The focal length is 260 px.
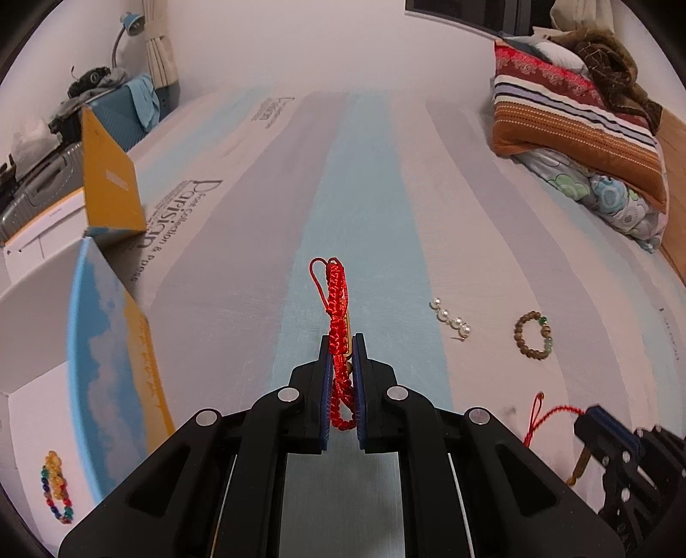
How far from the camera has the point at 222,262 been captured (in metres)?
0.278

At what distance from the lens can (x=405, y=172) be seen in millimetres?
463

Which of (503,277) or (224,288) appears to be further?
(503,277)

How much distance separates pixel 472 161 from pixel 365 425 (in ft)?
2.235

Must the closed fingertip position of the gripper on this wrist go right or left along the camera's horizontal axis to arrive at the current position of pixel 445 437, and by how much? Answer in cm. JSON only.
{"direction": "right", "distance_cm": 3.0}

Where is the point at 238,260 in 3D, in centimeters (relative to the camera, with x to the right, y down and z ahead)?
(-11.6, -2.4, 28.2)

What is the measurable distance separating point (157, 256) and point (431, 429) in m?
0.349

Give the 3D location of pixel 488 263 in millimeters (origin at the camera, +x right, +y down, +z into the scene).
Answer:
(190, -24, 303)

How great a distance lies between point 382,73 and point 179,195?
34.72 inches

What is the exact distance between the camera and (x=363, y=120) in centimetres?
65.3

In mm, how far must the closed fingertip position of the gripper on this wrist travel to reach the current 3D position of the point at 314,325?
104

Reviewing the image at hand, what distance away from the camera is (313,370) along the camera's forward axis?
91mm

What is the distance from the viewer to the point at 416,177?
45.2 centimetres

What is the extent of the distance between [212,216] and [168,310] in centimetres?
16.8

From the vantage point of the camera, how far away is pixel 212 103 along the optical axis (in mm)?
735

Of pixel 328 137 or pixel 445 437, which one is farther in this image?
pixel 328 137

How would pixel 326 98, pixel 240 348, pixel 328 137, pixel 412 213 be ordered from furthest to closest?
pixel 326 98 > pixel 328 137 > pixel 412 213 > pixel 240 348

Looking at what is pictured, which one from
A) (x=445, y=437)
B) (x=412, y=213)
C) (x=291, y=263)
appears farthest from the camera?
(x=412, y=213)

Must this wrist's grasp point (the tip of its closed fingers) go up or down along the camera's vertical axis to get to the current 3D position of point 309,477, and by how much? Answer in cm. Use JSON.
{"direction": "down", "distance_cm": 10.3}

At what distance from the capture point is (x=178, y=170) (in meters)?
0.454

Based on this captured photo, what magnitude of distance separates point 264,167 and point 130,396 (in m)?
0.442

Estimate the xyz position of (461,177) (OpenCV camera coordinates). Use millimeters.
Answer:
(253, -221, 484)

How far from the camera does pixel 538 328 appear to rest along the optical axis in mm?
235

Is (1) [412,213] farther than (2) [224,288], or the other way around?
(1) [412,213]

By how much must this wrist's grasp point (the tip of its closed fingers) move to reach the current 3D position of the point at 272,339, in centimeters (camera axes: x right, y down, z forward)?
(-6.0, 1.5, 8.8)

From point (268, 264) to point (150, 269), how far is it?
15.6cm

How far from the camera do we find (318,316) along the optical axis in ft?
0.782
